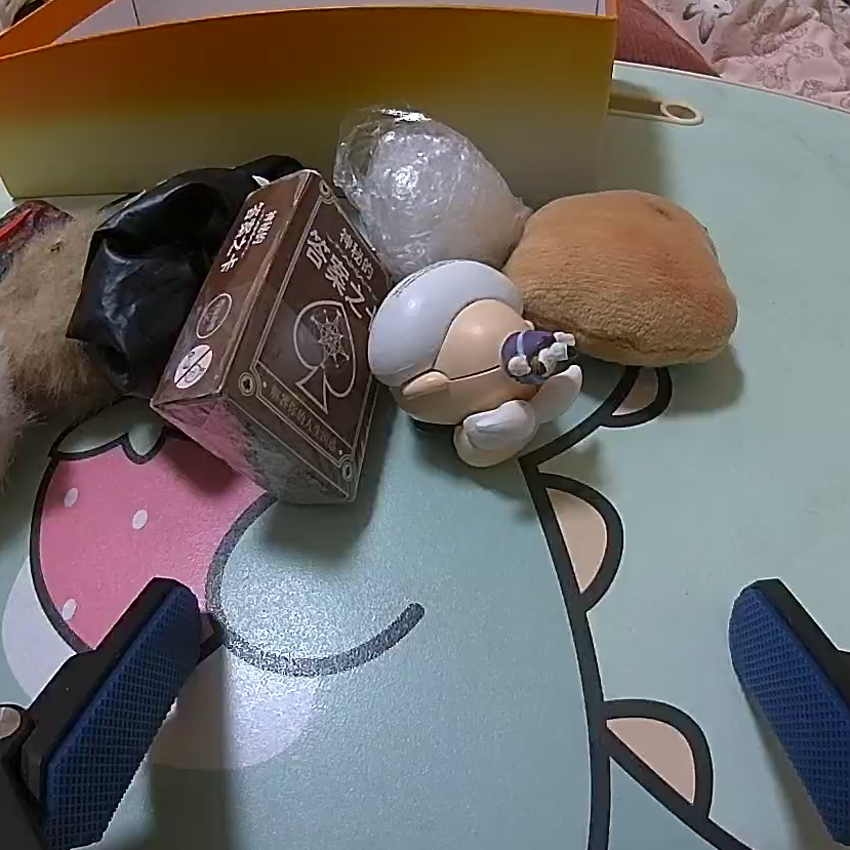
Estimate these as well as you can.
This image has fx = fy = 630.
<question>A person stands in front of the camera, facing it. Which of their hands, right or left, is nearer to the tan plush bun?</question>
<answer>left</answer>
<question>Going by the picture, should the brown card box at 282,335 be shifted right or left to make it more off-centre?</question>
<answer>left</answer>
